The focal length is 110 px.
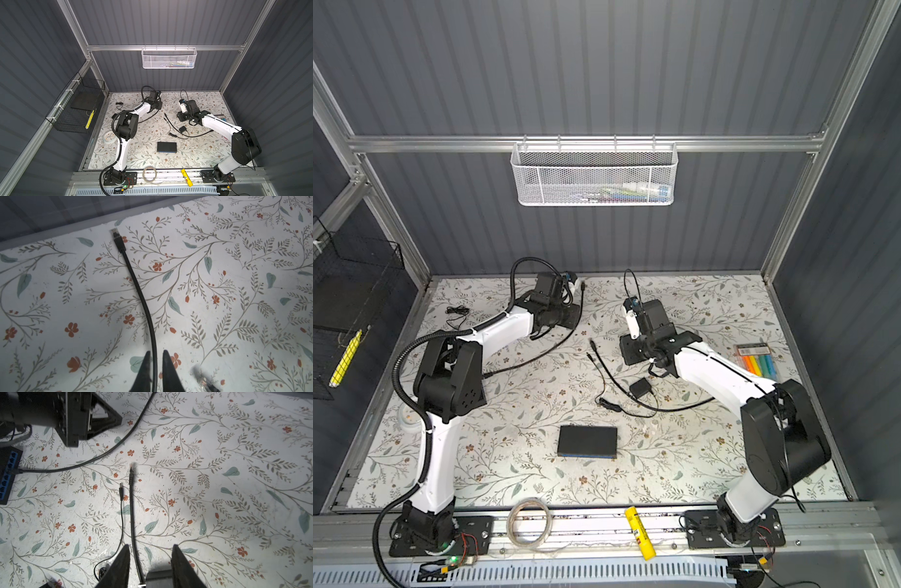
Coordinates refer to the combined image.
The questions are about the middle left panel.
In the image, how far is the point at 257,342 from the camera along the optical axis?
166mm

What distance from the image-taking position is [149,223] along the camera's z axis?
0.670 ft

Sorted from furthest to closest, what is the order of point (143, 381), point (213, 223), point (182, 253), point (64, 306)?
point (213, 223) → point (182, 253) → point (64, 306) → point (143, 381)

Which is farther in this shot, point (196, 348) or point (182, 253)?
point (182, 253)

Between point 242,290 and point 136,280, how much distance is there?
0.178 m

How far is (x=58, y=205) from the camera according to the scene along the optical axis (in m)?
0.182

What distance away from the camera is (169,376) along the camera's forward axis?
0.066m

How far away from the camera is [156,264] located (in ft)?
0.602

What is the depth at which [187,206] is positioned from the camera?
0.225m

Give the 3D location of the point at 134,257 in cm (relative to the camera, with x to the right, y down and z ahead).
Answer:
(-3.7, -5.6, 18.3)

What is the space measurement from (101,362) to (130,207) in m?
0.270

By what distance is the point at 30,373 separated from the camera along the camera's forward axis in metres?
0.129

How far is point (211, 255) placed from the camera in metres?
0.200

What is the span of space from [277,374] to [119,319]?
0.237 metres

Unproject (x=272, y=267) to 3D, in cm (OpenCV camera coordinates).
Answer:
(21.9, -4.6, 20.6)

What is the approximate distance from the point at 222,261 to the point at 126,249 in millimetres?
171

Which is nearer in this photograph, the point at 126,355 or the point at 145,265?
the point at 126,355
